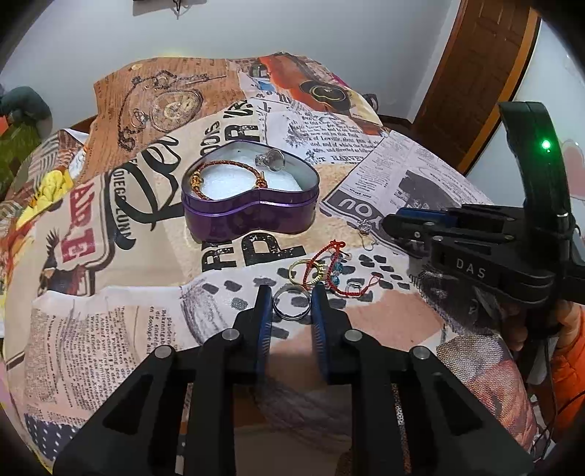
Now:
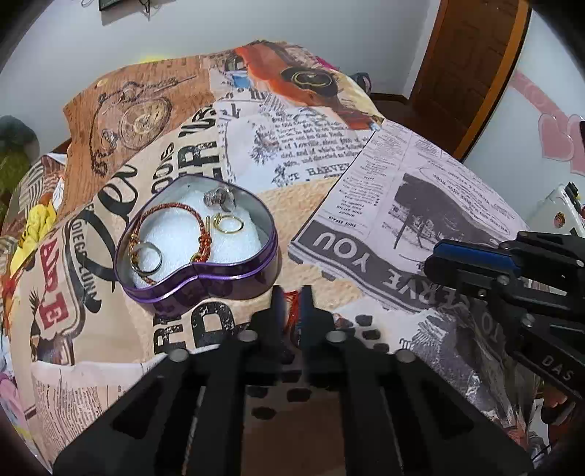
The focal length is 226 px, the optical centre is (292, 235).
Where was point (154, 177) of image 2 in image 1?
[202, 144]
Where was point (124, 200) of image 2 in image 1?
[166, 162]
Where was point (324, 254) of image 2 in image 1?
[348, 212]
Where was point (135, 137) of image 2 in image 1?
[164, 121]
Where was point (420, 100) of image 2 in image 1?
[424, 123]
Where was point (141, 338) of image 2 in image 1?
[182, 266]
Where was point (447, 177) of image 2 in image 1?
[441, 176]
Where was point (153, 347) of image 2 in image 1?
[201, 266]
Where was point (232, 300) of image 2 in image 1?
[277, 233]
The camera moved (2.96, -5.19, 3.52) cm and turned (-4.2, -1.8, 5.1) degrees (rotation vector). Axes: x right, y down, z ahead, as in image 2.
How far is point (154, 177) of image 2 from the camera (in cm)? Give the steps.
Same point in image 1: (202, 144)
Lens distortion: too large to triangulate
Estimated depth ≈ 17.9 cm
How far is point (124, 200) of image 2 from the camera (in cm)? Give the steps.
Same point in image 1: (166, 162)
Lens distortion: too large to triangulate
Estimated depth ≈ 19.0 cm
